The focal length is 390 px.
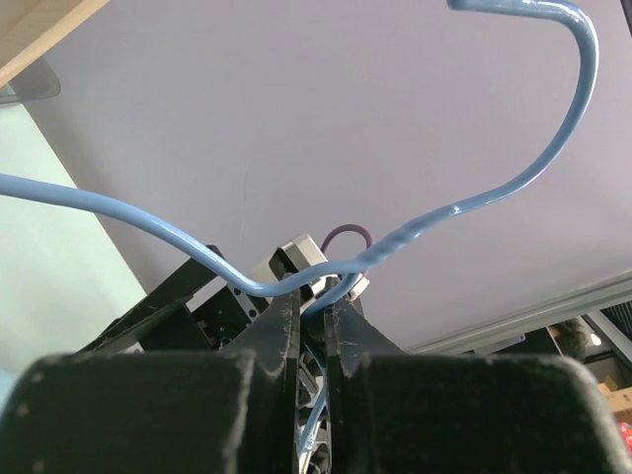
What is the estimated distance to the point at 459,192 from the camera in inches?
25.39

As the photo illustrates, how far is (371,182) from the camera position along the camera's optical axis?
0.666 m

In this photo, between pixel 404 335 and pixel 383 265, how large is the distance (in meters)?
0.152

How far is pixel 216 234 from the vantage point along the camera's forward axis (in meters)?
0.758

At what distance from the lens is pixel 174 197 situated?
2.451 ft

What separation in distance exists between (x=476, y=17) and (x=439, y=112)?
5.45 inches

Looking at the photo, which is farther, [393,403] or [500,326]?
[500,326]

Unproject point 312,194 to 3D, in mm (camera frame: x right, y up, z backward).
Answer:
(-12, 82, -694)

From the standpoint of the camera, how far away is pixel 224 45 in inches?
25.04

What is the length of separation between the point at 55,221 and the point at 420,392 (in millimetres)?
798

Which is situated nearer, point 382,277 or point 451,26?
point 451,26

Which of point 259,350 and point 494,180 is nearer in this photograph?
point 259,350

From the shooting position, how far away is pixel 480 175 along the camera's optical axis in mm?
630

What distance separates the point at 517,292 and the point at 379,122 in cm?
38.8

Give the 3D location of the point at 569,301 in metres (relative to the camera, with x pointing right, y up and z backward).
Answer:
(0.432, -0.107, -0.660)

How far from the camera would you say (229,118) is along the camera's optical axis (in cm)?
67.5

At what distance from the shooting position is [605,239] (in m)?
0.629
